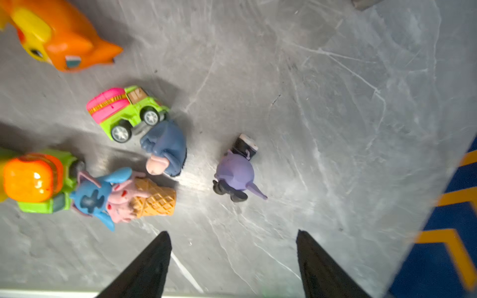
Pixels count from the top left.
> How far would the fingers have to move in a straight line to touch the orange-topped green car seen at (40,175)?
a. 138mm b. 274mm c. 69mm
a
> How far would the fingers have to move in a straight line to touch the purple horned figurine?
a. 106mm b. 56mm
b
